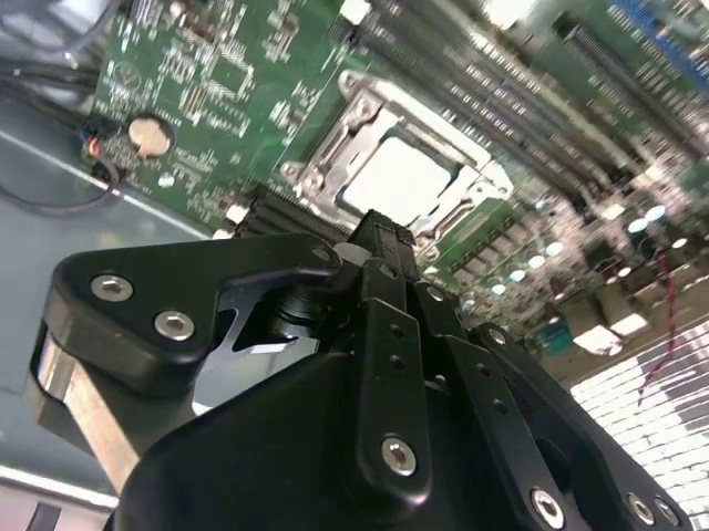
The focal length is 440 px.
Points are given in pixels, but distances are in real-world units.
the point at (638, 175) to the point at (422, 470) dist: 18.9cm
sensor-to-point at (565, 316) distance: 27.0cm
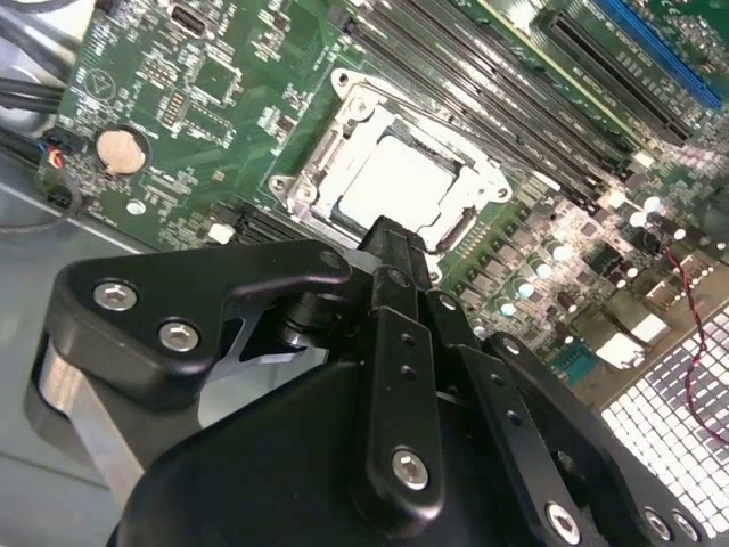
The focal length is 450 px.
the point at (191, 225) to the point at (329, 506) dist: 18.9cm
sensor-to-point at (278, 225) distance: 22.3cm
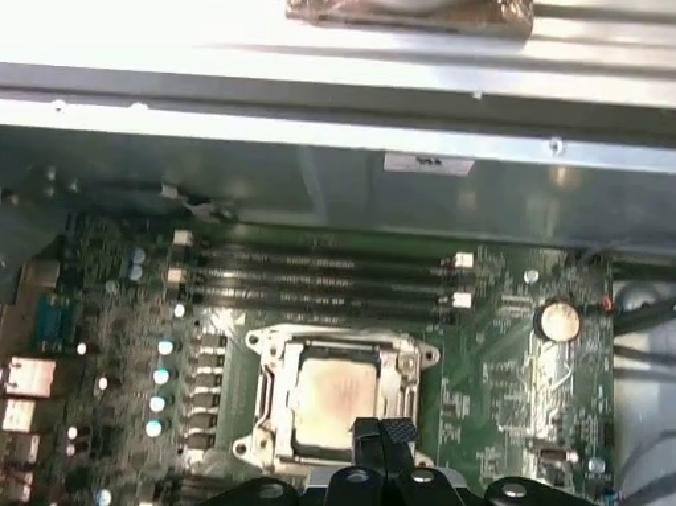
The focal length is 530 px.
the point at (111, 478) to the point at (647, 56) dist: 40.6cm
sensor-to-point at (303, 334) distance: 28.3cm
